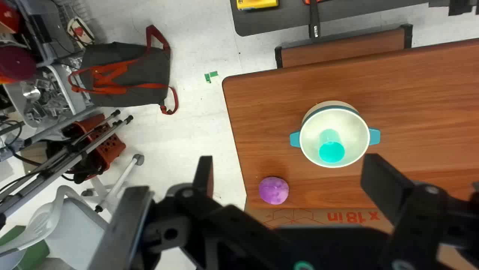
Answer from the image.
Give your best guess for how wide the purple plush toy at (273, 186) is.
6.5 centimeters.
